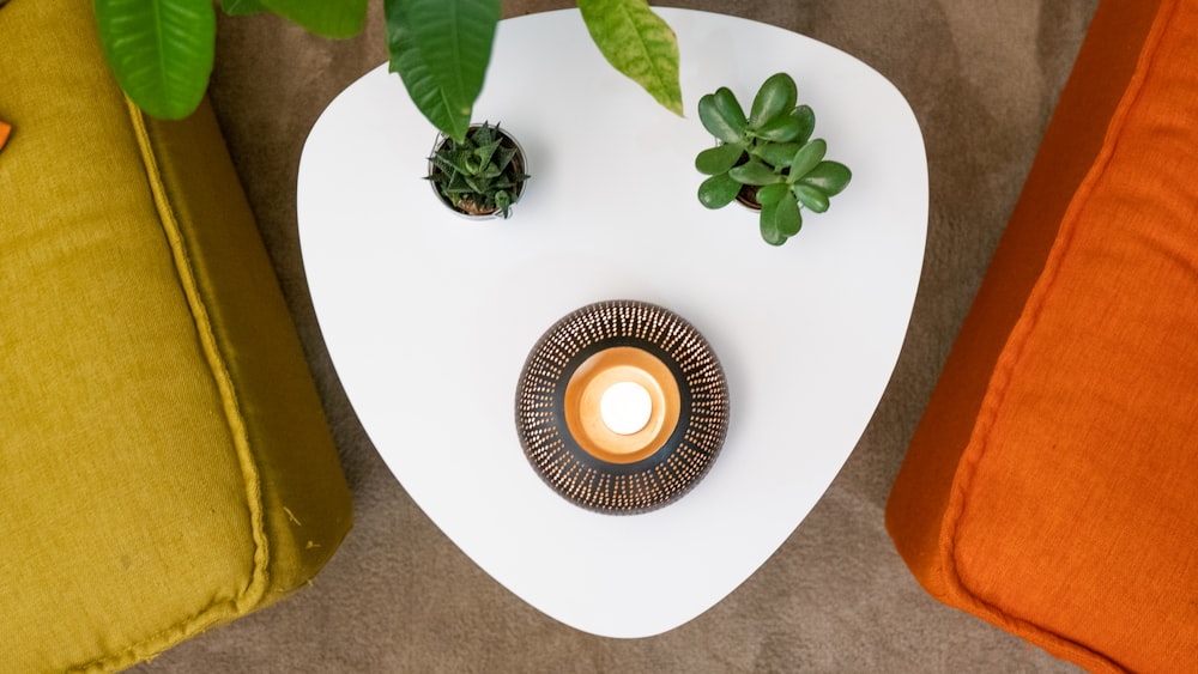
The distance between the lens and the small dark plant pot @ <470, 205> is 95cm.
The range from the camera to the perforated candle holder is 93cm.
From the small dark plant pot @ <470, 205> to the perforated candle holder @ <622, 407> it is 22cm.
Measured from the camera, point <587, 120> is 99cm away.
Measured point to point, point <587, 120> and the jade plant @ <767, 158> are 18cm apart.
